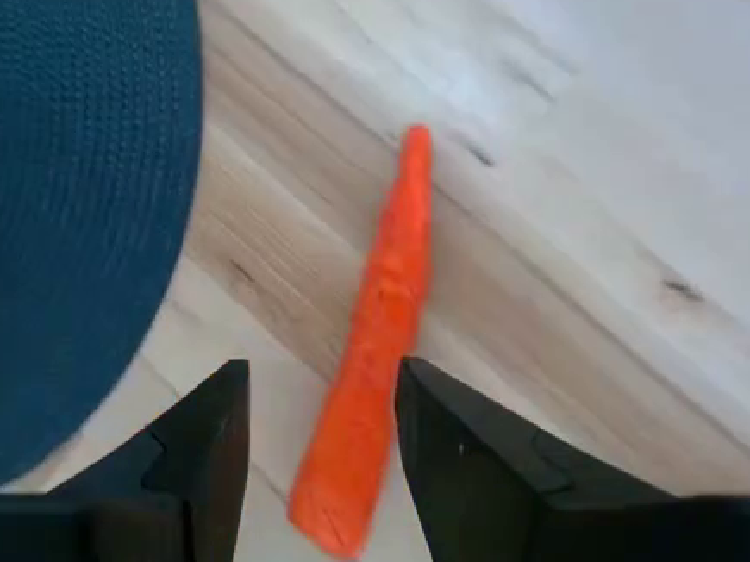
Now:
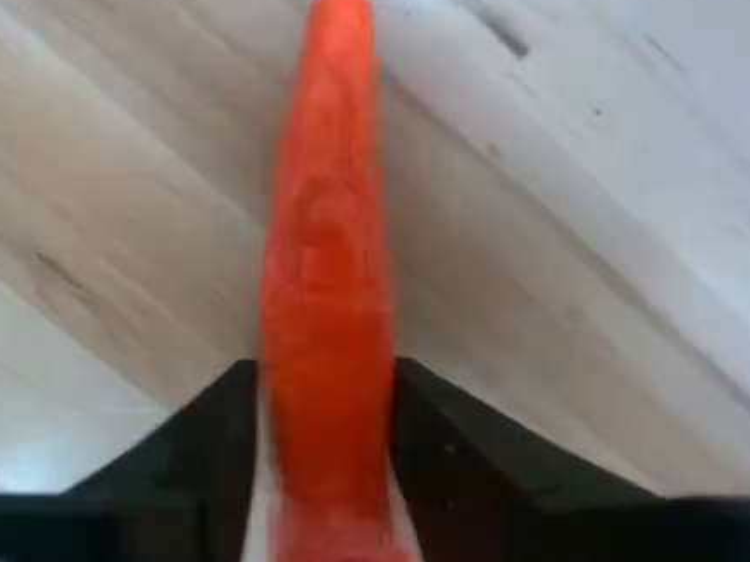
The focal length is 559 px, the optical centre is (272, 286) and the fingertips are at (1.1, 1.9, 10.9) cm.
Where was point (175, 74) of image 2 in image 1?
[318, 174]
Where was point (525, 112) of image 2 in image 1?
[494, 194]
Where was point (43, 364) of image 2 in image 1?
[229, 328]
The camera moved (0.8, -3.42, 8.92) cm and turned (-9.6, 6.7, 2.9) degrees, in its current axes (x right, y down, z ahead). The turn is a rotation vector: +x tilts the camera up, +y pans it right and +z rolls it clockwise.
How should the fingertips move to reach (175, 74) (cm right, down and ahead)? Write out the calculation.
Match in image 1: (318, 174)
Lens distortion: small
Corrected for the turn = (318, 174) rotated by (9.6, -6.7, -2.9) degrees = (245, 72)
Disparity in x = 245 - 175 = 70 px
Pixels from centre = 245 - 272 = -27 px
Depth = (focal length * move right - pixels from centre * move ahead) / disparity = (559 * 0.8 - (-27) * 8.92) / 70 = (447.2 - (-240.84)) / 70 = 688.04 / 70 = 9.8 cm
Right of the camera = (x - centre x) * depth / focal length = (175 - 272) * 9.8 / 559 = -1.7 cm
Down from the camera = (y - centre y) * depth / focal length = (74 - 286) * 9.8 / 559 = -3.7 cm
From the fingertips = (right, down, depth) - fingertips = (-1.7, -3.7, 9.8) - (1.1, 1.9, 10.9) = (-2.8, -5.6, -1.1) cm
Between the fingers? no
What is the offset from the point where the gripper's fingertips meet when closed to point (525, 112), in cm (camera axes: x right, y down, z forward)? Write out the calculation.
Match in image 1: (494, 194)
Lens distortion: small
Corrected for the turn = (494, 194) rotated by (9.6, -6.7, -2.9) degrees = (422, 90)
Disparity in x = 422 - 525 = -103 px
Pixels from centre = 422 - 272 = 150 px
Depth = (focal length * move right - pixels from centre * move ahead) / disparity = (559 * 0.8 - 150 * 8.92) / (-103) = (447.2 - 1338) / (-103) = -890.8 / (-103) = 8.6 cm
Right of the camera = (x - centre x) * depth / focal length = (525 - 272) * 8.6 / 559 = 3.9 cm
Down from the camera = (y - centre y) * depth / focal length = (112 - 286) * 8.6 / 559 = -2.7 cm
From the fingertips = (right, down, depth) - fingertips = (3.9, -2.7, 8.6) - (1.1, 1.9, 10.9) = (2.8, -4.6, -2.3) cm
Between the fingers? no
